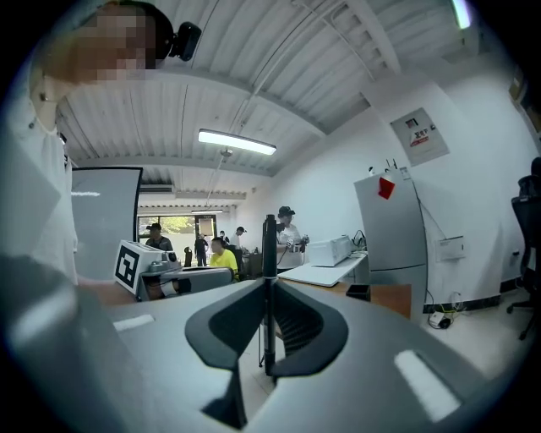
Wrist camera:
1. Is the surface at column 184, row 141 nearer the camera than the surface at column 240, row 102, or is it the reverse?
surface at column 240, row 102
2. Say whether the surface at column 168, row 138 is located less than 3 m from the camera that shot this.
Yes
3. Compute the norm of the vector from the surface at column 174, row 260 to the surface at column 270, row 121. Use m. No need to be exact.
2.3
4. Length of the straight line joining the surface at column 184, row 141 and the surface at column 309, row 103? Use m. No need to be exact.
2.2
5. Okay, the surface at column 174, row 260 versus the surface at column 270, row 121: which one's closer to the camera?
surface at column 174, row 260
